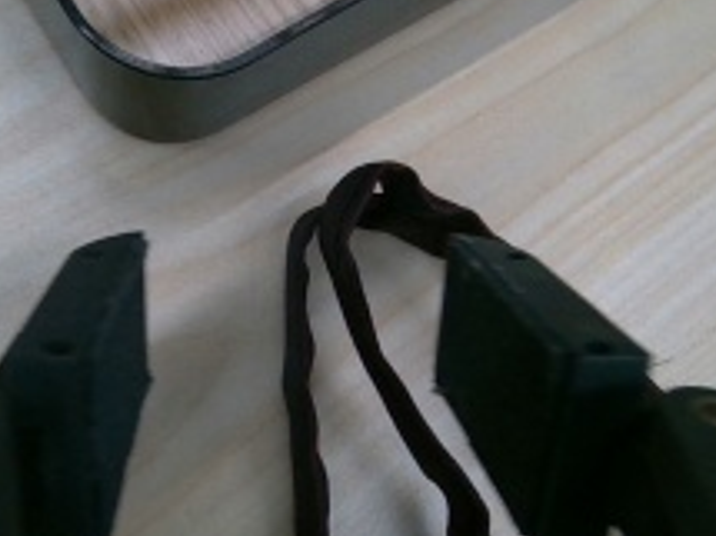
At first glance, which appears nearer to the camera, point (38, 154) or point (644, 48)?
point (38, 154)

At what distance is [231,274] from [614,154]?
85 mm

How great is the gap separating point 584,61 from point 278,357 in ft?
0.301

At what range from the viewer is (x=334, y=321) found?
13.6 centimetres

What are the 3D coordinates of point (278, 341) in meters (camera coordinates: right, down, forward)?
(-0.015, 0.014, 0.132)

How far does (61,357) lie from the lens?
0.070 metres

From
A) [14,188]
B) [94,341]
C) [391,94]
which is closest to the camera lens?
[94,341]

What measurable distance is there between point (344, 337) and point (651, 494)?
0.227 feet

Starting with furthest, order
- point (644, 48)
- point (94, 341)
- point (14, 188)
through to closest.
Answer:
point (644, 48) > point (14, 188) > point (94, 341)

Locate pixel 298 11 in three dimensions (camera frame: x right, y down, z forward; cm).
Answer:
(-1.2, -4.8, 13.6)

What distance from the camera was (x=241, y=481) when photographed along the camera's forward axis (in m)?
0.126

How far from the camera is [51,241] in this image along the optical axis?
0.404ft

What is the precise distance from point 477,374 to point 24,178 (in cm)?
8.5

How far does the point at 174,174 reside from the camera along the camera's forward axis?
132mm

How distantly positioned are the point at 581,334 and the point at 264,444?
67 millimetres

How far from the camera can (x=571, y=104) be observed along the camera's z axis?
16.0cm

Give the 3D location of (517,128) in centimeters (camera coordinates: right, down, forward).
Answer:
(3.2, -2.8, 15.5)

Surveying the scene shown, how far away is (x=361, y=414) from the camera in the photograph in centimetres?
13.4

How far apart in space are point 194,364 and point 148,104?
46 mm

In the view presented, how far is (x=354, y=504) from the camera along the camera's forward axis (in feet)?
0.430

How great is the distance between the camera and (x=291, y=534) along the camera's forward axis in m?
0.127

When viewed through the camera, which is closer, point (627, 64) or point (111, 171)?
point (111, 171)
